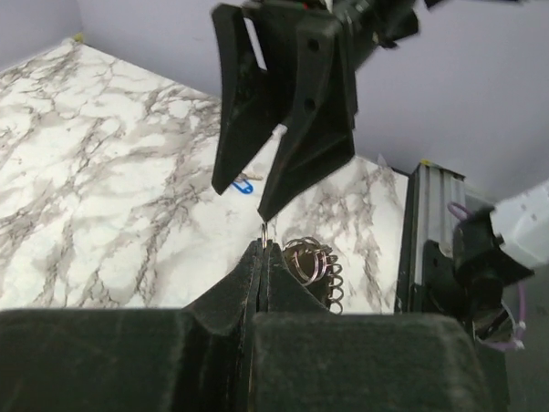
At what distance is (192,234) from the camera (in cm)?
47.3

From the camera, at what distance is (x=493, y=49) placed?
53.4 centimetres

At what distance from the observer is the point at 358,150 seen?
2.408 feet

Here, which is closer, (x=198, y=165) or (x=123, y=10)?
(x=198, y=165)

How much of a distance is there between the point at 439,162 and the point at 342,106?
1.812 ft

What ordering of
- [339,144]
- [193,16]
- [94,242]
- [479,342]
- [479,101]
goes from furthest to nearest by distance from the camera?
[193,16]
[479,101]
[479,342]
[94,242]
[339,144]

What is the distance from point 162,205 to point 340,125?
329 millimetres

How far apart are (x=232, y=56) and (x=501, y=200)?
0.668m

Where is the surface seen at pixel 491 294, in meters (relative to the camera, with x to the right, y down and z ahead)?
(0.243, 0.100, 0.392)

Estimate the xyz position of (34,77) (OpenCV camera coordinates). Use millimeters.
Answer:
(-409, -219, 608)

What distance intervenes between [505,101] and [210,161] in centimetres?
49.6

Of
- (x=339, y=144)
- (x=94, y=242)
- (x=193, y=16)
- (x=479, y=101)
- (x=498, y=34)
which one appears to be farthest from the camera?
(x=193, y=16)

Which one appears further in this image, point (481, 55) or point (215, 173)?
point (481, 55)

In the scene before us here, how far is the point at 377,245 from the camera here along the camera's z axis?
53.7 cm

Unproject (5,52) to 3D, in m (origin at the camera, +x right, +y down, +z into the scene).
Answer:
(-0.455, -0.259, 0.605)

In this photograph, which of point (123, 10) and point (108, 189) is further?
point (123, 10)

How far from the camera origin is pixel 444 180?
26.92 inches

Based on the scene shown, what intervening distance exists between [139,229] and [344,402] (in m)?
0.467

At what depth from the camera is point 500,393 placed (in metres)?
0.422

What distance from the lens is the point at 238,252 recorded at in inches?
18.60

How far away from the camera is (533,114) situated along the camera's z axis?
1.901 ft

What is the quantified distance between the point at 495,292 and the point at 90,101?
2.135 feet

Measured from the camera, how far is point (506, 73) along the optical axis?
55.1cm
